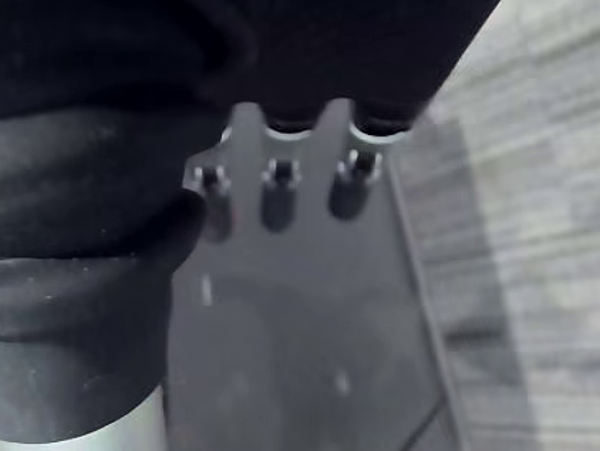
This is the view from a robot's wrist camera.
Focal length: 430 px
Input: how far away is the spot at pixel (22, 391) from the camera in this shot
Use a full sentence.
Output: In camera coordinates, the spot at pixel (22, 391) has a depth of 2.1 inches.
Input: how far is the spot at pixel (56, 414) from the spot at pixel (462, 293) in real life
Use a full sentence.
Output: The distance separating the spot at pixel (462, 293) and the spot at pixel (56, 414) is roughly 26.6 inches.
Input: Can you estimate how far the spot at pixel (366, 19) is from the spot at pixel (22, 391)? Use a full sentence.
Output: The direct distance between the spot at pixel (22, 391) and the spot at pixel (366, 19) works out to 2.8 inches.
Input: i need the depth for the spot at pixel (462, 293)
Use a full sentence.
Output: The range from the camera to the spot at pixel (462, 293) is 26.4 inches.
Input: depth of the spot at pixel (577, 70)
Use a full sentence.
Output: The range from the camera to the spot at pixel (577, 70) is 22.0 inches.
